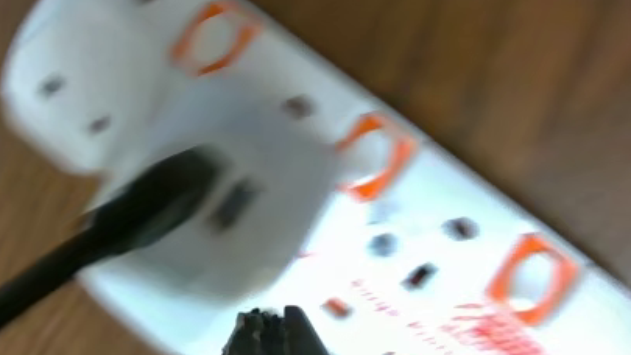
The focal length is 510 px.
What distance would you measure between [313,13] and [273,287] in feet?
0.288

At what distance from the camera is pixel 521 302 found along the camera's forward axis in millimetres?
142

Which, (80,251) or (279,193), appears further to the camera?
(279,193)

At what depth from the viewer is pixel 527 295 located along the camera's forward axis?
5.58 inches

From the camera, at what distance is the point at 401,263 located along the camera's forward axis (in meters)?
0.143

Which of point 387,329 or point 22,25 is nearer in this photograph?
point 387,329

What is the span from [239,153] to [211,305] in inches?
1.42

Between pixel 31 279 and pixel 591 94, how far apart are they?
15.2 cm

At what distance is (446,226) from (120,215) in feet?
0.301

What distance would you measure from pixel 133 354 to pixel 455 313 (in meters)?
0.120

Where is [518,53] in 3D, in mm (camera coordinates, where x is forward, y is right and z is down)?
(154, 58, -36)

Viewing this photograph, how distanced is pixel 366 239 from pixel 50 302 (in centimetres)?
13.0

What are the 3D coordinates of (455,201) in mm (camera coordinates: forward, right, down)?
(142, 37, 6)

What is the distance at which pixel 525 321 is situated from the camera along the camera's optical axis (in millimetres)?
142

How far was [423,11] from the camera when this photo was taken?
0.155 metres

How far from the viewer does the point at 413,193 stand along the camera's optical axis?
0.462 feet

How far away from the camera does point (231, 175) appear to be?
10.9cm

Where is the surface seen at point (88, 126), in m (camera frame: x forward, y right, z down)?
(0.143, -0.067, -0.015)

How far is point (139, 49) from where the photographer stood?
13.7cm

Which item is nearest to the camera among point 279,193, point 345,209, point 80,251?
point 80,251

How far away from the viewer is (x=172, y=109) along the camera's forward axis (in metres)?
0.116

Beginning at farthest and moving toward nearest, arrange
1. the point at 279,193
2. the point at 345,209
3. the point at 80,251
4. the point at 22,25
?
the point at 22,25
the point at 345,209
the point at 279,193
the point at 80,251

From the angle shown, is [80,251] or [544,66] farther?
[544,66]
